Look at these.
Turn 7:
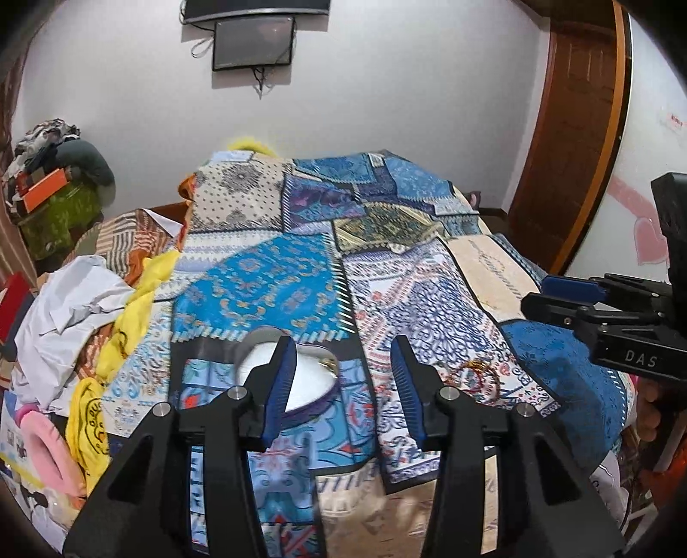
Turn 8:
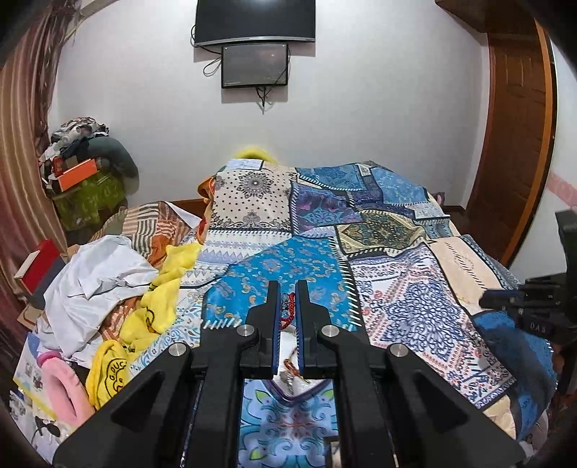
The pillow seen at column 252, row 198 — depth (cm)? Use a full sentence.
Along the camera's viewing axis, the pillow seen at column 252, row 198 is 60.3 cm out.
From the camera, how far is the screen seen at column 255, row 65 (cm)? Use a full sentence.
In this image, the depth of the screen seen at column 255, row 65 is roughly 102.2 cm.
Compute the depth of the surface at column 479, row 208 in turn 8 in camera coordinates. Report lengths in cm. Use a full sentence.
Seen from the camera, the surface at column 479, row 208 in turn 8 lies at a depth of 156.5 cm.
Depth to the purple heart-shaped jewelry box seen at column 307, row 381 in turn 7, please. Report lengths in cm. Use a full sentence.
The range from the camera to the purple heart-shaped jewelry box seen at column 307, row 381 in turn 7 is 22.7 cm.
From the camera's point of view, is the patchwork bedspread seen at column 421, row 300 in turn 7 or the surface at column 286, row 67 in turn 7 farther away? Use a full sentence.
For the surface at column 286, row 67 in turn 7 versus the patchwork bedspread seen at column 421, row 300 in turn 7, the deeper object is the surface at column 286, row 67 in turn 7.
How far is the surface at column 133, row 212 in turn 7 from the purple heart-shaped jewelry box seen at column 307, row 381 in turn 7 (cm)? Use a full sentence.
The surface at column 133, row 212 in turn 7 and the purple heart-shaped jewelry box seen at column 307, row 381 in turn 7 sit about 95.8 cm from each other.
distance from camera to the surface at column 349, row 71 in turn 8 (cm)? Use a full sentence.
Looking through the camera, the surface at column 349, row 71 in turn 8 is about 114.4 cm away.
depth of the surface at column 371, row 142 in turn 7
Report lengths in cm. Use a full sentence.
Along the camera's viewing axis, the surface at column 371, row 142 in turn 7 is 144.0 cm out.
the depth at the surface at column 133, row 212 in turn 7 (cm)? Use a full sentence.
The depth at the surface at column 133, row 212 in turn 7 is 72.5 cm.
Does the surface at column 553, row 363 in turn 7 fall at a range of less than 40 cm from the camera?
Yes
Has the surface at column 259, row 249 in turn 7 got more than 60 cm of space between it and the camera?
No
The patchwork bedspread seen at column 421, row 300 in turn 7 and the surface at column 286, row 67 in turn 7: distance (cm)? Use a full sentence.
The patchwork bedspread seen at column 421, row 300 in turn 7 and the surface at column 286, row 67 in turn 7 sit about 137.6 cm from each other.
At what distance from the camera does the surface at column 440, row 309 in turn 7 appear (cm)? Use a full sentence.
The surface at column 440, row 309 in turn 7 is at a depth of 27.7 cm.
